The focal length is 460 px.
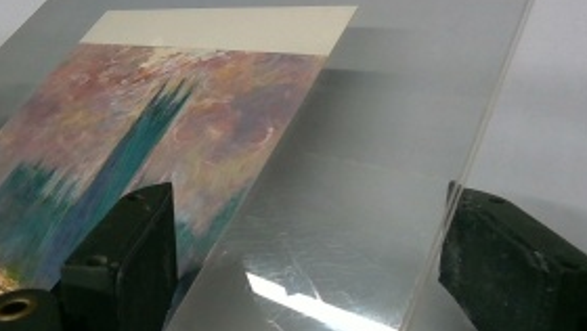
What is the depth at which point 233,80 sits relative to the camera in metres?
0.142

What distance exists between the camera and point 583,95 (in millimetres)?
127

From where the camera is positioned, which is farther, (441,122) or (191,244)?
(441,122)

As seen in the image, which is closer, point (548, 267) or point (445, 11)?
point (548, 267)

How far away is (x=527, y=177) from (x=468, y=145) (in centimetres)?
1.7

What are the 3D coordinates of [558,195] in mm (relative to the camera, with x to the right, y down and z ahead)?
(67, 8, 119)

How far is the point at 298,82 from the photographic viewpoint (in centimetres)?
13.0

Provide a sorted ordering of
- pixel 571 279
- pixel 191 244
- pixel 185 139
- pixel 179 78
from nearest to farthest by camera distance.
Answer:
pixel 571 279 < pixel 191 244 < pixel 185 139 < pixel 179 78

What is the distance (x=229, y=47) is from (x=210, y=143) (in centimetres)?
4.4

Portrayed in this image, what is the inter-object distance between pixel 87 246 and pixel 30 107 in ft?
0.466

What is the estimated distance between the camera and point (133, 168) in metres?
0.134

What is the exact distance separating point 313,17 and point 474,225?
0.090 metres

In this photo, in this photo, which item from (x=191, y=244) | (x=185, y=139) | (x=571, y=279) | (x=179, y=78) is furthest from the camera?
(x=179, y=78)

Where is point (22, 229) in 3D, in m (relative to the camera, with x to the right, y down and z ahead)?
(-0.084, 0.020, 0.135)

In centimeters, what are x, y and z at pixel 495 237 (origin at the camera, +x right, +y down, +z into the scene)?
(3.4, 1.2, 7.8)

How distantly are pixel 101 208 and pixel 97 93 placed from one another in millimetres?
71

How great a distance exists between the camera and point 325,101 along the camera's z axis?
15.7 cm

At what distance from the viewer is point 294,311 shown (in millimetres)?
100

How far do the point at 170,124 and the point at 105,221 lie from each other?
0.218 feet

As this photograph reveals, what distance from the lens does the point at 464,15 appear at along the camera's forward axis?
0.507ft

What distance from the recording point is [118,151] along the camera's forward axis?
0.464 ft

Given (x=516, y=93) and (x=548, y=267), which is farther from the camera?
(x=516, y=93)

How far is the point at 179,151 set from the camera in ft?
0.427
